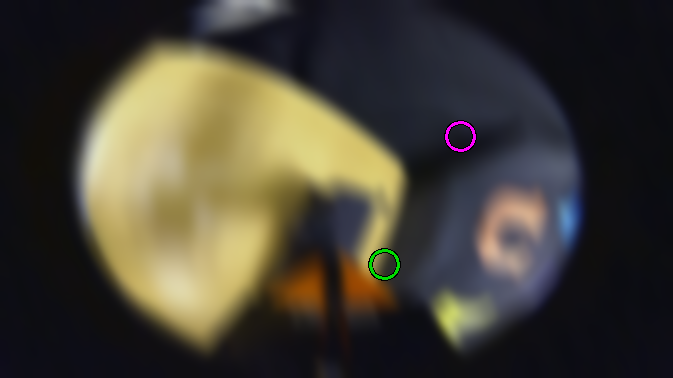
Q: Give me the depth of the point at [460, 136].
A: 40 cm
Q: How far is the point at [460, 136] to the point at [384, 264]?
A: 54 cm
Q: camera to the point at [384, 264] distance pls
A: 50 cm
